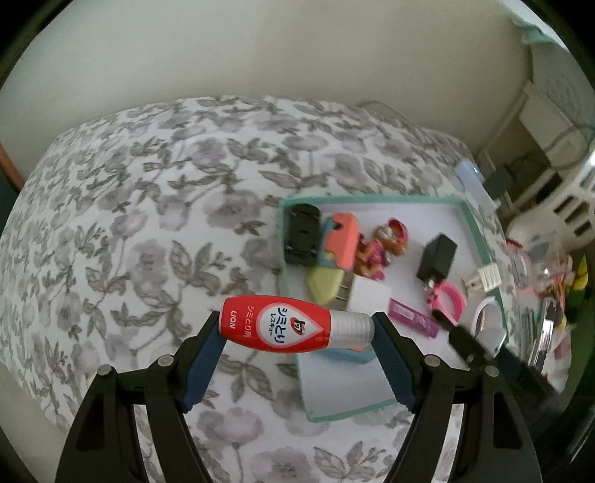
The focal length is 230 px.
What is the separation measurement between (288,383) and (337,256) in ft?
0.450

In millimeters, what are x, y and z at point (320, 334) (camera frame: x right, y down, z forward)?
(11, 36, 100)

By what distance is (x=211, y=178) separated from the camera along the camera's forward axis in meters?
0.293

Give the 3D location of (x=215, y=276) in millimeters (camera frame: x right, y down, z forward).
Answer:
(-89, 24, 240)

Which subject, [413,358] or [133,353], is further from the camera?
[133,353]

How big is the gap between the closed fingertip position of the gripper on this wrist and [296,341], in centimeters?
3.1

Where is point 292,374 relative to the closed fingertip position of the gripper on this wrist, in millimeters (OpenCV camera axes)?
(-3, 84, 76)

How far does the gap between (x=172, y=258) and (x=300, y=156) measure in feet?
0.741

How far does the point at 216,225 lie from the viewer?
0.265 m

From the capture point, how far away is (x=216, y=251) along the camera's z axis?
25.2 cm

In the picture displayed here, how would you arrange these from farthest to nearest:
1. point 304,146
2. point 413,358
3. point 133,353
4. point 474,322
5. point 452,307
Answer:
point 304,146
point 452,307
point 133,353
point 474,322
point 413,358

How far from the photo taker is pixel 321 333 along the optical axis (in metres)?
0.100

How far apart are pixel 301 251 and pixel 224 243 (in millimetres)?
94

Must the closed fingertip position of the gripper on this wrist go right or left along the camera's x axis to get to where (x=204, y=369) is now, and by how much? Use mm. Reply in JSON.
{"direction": "left", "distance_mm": 37}

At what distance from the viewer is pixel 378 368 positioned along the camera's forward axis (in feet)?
0.690

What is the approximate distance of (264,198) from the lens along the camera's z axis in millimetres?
284

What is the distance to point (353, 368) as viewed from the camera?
209 millimetres

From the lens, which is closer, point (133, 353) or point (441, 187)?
point (133, 353)

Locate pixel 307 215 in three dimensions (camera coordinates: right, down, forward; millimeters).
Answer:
(12, -44, 250)

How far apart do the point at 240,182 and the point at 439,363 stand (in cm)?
29.0

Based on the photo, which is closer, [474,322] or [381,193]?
[474,322]

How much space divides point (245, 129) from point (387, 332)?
0.372m

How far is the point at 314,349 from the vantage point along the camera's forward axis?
10.3cm

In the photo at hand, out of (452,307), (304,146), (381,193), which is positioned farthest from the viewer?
(304,146)

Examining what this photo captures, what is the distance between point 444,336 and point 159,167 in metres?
0.473

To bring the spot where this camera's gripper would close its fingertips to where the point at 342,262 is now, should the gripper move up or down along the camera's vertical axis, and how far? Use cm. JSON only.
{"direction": "up", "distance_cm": 2.8}

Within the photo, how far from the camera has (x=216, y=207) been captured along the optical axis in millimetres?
274
